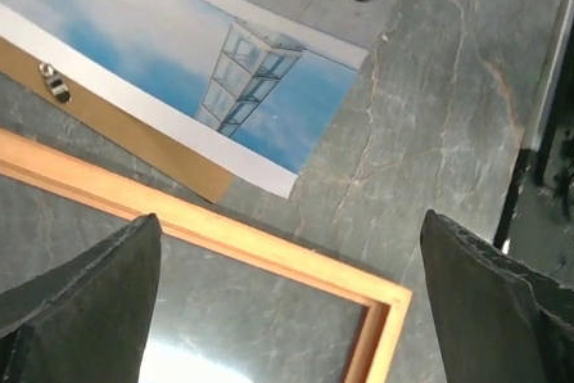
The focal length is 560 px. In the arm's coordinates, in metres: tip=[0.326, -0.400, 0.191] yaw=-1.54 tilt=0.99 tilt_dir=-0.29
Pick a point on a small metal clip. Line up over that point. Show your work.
Small metal clip: at (53, 81)
Going straight down, the gripper lands at: (158, 201)
Offset right in the picture ≈ -0.053 m
Offset up in the picture ≈ 0.064 m
Picture right, in the arm's axes = (cos(yaw), sin(yaw)) = (cos(-1.54), sin(-1.54)) = (0.031, -1.000)
Picture up, in the arm's axes = (-sin(yaw), cos(yaw)) = (1.000, 0.031)
Move = offset right · picture right + offset up · picture up = -0.053 · (0.031, -1.000) + 0.064 · (1.000, 0.031) = (0.062, 0.055) m
New position = tip + move = (0.326, -0.400) + (0.062, 0.055) = (0.388, -0.345) m
Distance to move = √(0.062² + 0.055²) = 0.083 m
Lined up before moving (within 0.02 m)? 0.083 ≥ 0.02, so no
